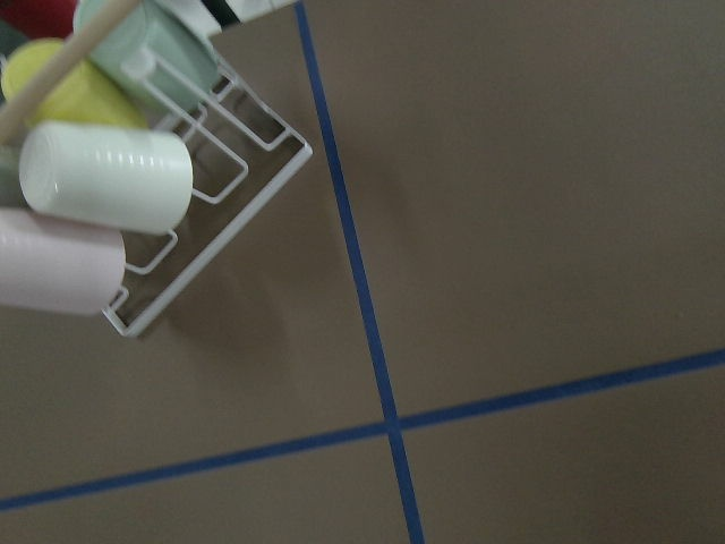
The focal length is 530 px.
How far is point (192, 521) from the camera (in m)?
0.415
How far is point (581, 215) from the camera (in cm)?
37.9
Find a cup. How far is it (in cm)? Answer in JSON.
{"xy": [121, 178], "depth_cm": 30.6}
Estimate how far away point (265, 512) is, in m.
0.399
